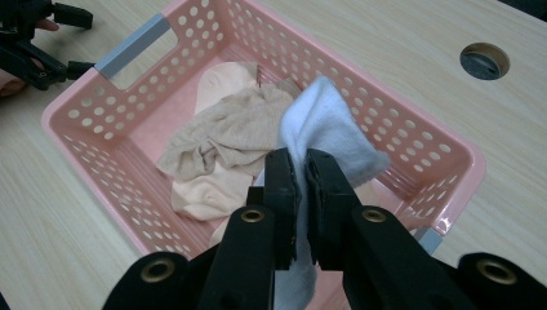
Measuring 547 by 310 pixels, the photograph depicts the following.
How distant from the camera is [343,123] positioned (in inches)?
5.04

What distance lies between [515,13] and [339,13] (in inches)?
7.77

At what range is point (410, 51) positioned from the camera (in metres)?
0.318

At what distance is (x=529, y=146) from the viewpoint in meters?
0.269

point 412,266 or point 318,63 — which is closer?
point 412,266

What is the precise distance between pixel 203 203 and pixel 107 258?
110 millimetres

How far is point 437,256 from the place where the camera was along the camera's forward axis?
0.246 metres

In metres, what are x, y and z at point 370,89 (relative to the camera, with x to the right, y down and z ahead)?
(0.077, -0.051, 0.221)

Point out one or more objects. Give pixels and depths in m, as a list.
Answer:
- grey handle (133, 44): 0.257 m
- white sock (327, 125): 0.127 m

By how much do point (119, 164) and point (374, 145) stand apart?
261 millimetres

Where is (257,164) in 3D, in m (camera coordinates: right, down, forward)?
(-0.015, 0.010, 0.275)

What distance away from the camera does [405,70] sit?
31.1cm

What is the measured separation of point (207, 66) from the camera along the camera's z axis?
33.5 centimetres

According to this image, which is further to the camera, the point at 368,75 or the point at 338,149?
the point at 368,75

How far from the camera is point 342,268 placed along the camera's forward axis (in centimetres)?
7.9

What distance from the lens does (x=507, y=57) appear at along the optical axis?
30.4 centimetres

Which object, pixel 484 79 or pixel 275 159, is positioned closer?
pixel 275 159

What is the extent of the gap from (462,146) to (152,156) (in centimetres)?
28.4
